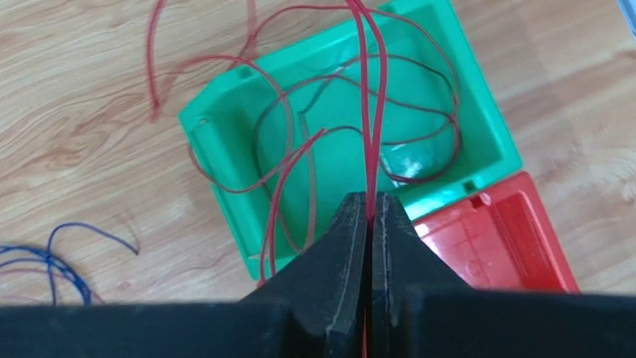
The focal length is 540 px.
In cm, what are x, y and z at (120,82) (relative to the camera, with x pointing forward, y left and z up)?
(39.0, 13.8, 6.8)

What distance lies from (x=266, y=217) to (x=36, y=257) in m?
0.17

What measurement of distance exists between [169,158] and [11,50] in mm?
134

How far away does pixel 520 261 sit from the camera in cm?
37.6

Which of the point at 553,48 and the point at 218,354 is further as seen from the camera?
the point at 553,48

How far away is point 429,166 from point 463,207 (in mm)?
81

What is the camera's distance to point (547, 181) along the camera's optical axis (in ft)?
1.24

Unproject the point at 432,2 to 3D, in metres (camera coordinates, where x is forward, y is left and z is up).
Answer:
(0.300, -0.066, 0.101)

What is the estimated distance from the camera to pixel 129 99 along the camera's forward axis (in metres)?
0.39

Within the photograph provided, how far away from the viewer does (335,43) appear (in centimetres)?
30.6

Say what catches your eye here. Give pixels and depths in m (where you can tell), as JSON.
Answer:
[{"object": "green bin", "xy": [469, 99], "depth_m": 0.312}, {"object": "red bin", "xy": [506, 237], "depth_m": 0.378}, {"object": "red cable", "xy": [382, 81]}]

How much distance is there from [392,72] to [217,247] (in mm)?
175

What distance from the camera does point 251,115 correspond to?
0.38 m

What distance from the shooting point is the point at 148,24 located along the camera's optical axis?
0.39 metres

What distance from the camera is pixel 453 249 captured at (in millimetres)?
380

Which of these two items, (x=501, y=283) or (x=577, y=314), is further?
(x=501, y=283)

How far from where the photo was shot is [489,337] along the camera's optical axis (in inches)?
1.28

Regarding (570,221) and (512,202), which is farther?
(570,221)
